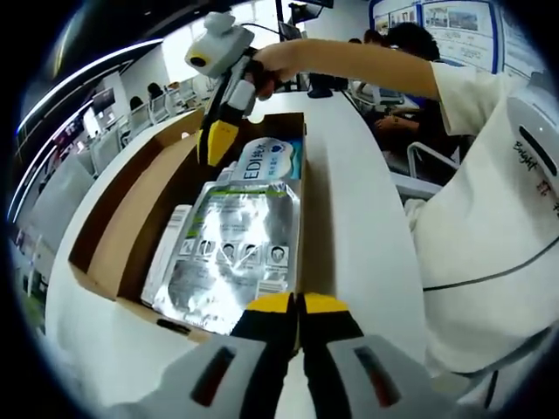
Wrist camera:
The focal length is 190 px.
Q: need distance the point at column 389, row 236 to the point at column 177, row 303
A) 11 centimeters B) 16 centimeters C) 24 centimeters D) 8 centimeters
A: C
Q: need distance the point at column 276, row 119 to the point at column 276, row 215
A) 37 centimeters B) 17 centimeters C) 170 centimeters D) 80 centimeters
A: B
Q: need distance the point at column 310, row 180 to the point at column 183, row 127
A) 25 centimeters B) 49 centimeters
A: A
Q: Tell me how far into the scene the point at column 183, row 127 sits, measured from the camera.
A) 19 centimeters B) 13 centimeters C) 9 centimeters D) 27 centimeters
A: D
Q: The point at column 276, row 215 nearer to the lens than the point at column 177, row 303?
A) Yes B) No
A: B
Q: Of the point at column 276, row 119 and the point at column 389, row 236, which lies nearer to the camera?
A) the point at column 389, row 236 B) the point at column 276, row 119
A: A
